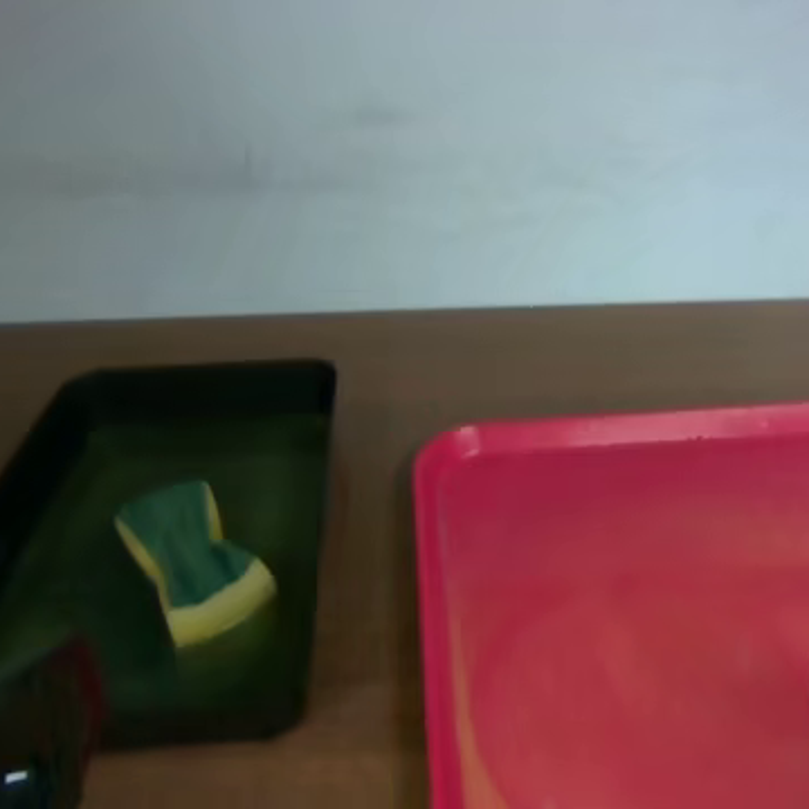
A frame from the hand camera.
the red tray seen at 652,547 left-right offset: Right: 10.9 cm.
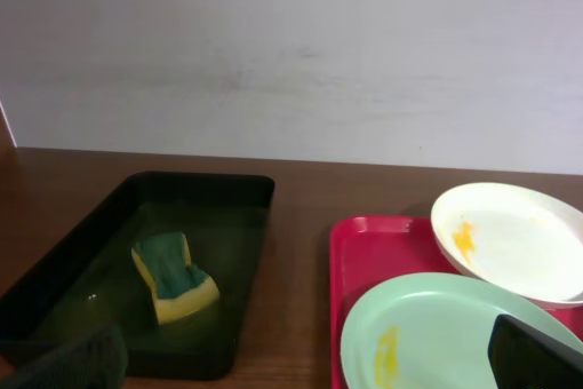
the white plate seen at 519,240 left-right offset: Right: 23.6 cm.
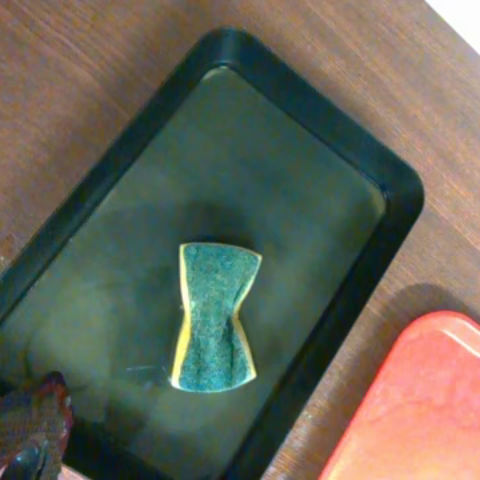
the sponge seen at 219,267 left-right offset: Left: 4.2 cm.
